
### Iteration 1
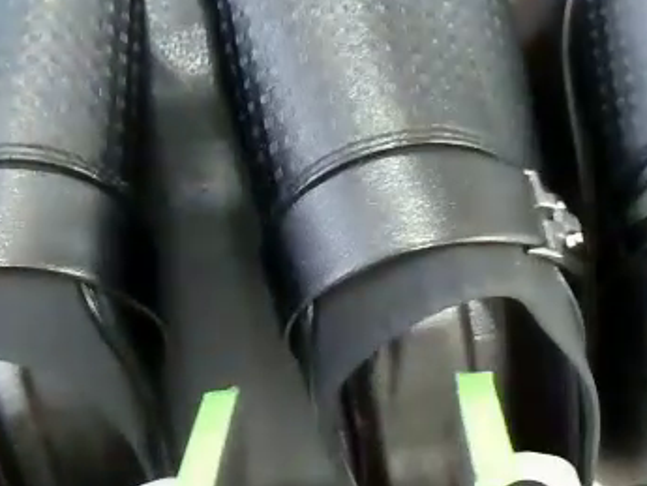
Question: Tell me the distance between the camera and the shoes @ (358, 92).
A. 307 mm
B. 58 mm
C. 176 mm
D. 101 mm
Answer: C.

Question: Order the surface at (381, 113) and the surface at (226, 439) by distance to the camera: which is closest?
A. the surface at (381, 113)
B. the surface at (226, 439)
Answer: B.

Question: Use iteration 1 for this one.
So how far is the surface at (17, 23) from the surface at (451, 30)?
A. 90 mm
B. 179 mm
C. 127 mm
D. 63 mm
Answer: C.


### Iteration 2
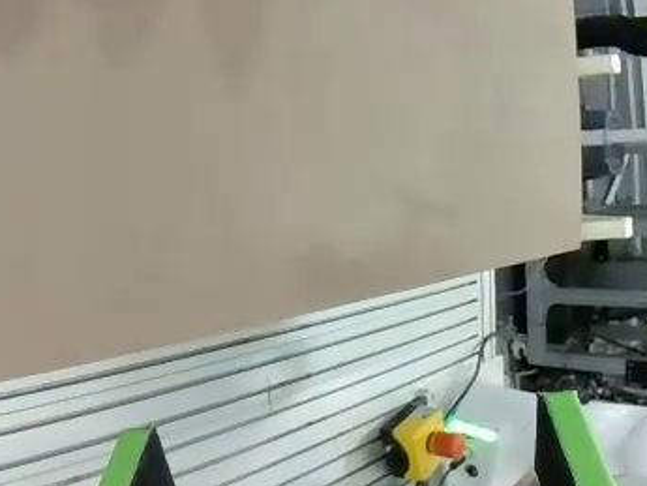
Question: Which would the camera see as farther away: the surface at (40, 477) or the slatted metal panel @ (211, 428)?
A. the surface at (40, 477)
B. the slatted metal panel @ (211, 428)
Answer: B.

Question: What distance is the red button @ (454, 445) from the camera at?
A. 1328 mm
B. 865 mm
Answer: B.

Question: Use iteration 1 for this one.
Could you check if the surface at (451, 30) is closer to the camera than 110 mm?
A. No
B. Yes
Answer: A.

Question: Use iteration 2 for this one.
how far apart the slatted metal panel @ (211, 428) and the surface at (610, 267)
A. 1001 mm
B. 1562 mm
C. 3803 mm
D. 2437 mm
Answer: D.

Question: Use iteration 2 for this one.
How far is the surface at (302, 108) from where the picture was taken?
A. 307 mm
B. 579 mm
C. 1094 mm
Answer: B.

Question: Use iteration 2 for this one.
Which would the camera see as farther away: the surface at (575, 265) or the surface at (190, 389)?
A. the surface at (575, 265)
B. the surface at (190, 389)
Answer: A.

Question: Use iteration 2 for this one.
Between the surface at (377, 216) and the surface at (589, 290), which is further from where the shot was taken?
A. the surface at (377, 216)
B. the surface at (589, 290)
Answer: B.

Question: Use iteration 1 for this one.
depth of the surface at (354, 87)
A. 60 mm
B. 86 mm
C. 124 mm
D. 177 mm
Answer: D.

